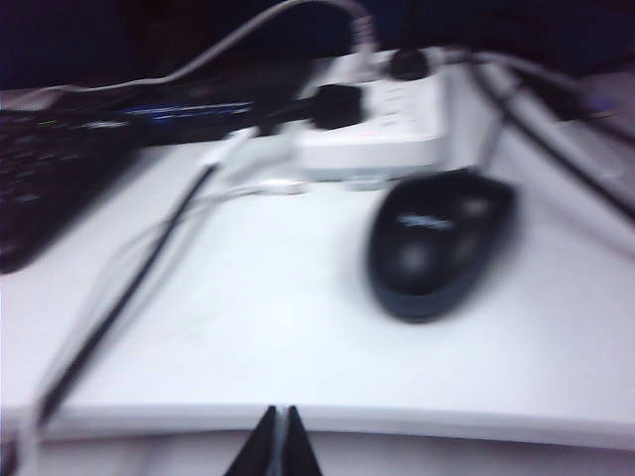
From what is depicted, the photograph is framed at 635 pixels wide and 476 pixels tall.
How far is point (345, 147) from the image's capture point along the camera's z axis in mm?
270

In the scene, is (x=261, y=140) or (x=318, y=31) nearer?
(x=261, y=140)

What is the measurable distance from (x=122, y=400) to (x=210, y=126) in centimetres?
23.2

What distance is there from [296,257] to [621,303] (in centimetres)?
14.1

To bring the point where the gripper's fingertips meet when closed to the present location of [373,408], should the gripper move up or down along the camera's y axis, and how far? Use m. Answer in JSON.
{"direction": "down", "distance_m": 0.023}

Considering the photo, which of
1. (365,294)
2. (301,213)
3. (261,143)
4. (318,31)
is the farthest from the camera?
(318,31)

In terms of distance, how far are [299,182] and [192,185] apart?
69mm

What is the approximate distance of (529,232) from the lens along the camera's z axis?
0.221m

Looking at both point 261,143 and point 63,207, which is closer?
point 63,207

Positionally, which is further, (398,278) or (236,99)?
(236,99)

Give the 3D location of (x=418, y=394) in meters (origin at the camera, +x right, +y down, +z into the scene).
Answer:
(0.034, 0.056, 0.161)

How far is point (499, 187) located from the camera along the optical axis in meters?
0.201

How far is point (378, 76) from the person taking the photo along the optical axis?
0.321 meters

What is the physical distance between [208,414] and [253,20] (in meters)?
0.432

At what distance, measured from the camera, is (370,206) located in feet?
0.829

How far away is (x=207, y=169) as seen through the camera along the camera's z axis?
0.977ft

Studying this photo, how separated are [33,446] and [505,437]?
0.168m

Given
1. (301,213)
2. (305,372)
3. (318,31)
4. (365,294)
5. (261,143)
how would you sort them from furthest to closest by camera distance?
(318,31)
(261,143)
(301,213)
(365,294)
(305,372)

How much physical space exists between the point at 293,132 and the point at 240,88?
7.7 cm

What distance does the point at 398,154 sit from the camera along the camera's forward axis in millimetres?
268

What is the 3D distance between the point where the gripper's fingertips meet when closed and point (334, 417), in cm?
7.1

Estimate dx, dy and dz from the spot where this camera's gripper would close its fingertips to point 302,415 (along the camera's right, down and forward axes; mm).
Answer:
(1, 27, 67)

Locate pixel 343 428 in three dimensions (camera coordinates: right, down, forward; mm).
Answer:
(7, 68, 161)

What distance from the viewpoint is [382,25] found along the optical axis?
1.668 ft

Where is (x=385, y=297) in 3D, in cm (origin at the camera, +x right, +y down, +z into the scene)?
(2.6, 2.5, 18.6)

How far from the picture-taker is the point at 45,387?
181 millimetres

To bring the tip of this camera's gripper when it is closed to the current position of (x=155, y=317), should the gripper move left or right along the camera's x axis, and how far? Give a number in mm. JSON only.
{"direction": "left", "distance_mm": 67}
